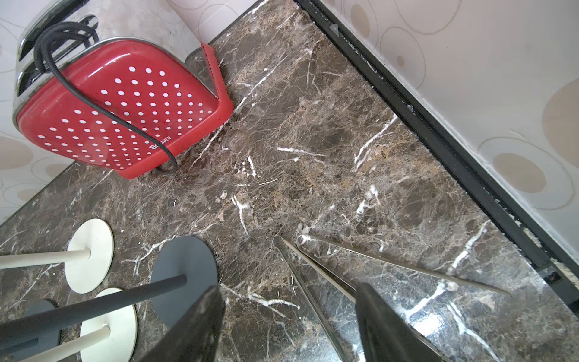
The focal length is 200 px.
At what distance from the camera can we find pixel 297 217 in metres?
0.316

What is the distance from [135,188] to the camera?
0.433 meters

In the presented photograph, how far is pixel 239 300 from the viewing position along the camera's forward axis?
315mm

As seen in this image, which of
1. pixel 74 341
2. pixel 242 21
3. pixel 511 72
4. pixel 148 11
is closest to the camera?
pixel 511 72

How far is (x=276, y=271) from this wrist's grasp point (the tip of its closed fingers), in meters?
0.228

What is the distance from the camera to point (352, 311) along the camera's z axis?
26.8cm

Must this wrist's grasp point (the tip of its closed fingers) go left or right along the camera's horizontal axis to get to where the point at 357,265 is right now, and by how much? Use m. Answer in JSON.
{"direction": "right", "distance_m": 0.094}

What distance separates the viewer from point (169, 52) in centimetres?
26.9

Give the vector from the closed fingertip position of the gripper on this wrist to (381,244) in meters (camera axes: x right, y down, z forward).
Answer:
(0.126, 0.031, 0.179)

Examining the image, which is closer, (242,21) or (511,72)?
(511,72)

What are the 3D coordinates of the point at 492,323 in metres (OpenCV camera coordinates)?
(0.228, 0.150, 0.226)

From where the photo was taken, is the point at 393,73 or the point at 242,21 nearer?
the point at 393,73

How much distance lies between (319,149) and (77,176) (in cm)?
60.3

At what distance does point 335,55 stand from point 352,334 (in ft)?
1.320

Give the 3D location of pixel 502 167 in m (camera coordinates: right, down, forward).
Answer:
(0.294, -0.016, 0.276)

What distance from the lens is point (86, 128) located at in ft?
0.947

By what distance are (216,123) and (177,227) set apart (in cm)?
19.4

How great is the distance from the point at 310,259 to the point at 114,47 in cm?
34.9

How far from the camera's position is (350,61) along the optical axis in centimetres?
34.6

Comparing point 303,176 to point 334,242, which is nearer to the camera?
point 334,242

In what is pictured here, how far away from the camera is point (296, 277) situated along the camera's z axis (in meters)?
0.297

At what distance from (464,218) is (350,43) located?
35.9 cm

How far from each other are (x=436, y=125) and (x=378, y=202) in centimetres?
16.4

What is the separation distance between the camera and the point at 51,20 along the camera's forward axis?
10.81 inches

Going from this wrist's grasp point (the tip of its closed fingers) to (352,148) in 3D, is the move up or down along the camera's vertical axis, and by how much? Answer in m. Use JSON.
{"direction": "up", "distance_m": 0.096}

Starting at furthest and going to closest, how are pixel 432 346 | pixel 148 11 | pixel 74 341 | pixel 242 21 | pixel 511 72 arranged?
pixel 242 21 → pixel 74 341 → pixel 148 11 → pixel 432 346 → pixel 511 72

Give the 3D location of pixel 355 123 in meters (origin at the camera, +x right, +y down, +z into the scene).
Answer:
(0.106, -0.082, 0.319)
